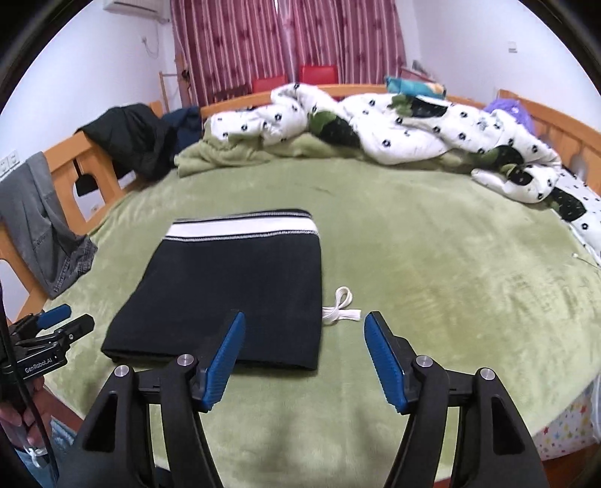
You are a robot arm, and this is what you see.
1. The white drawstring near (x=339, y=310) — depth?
Approx. 290 millimetres.
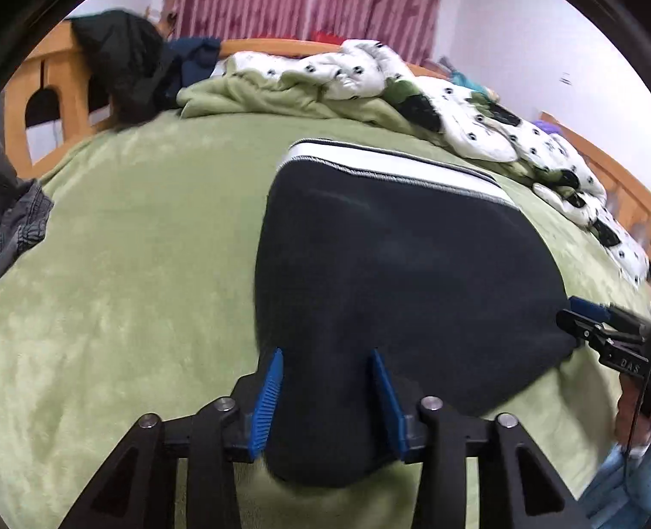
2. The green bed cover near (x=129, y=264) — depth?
Approx. 180 millimetres.
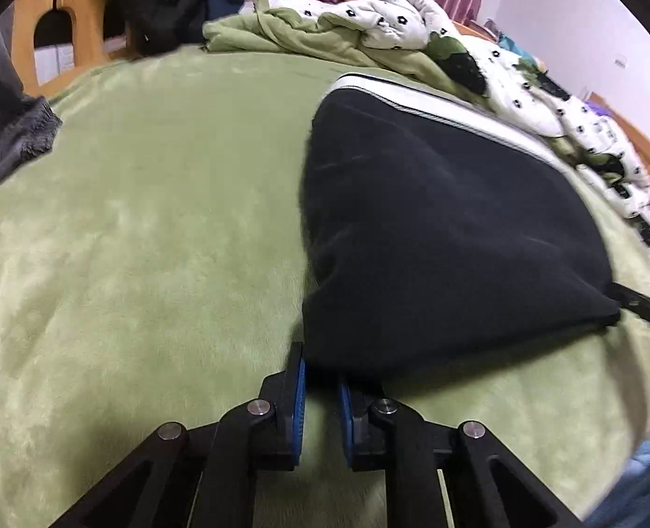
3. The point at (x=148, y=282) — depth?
Approx. 124 millimetres.
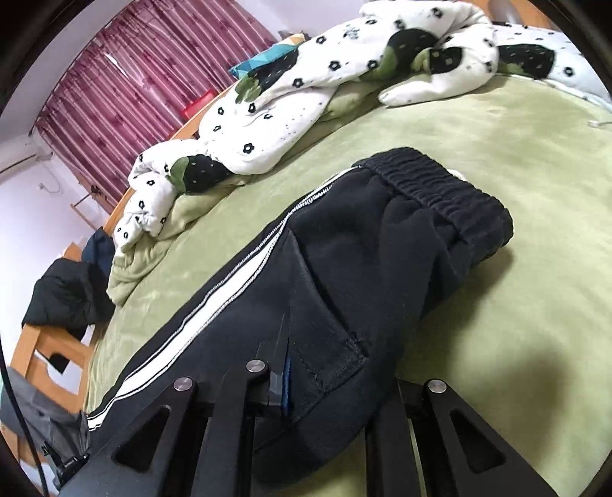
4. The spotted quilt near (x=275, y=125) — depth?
Approx. 442 millimetres.
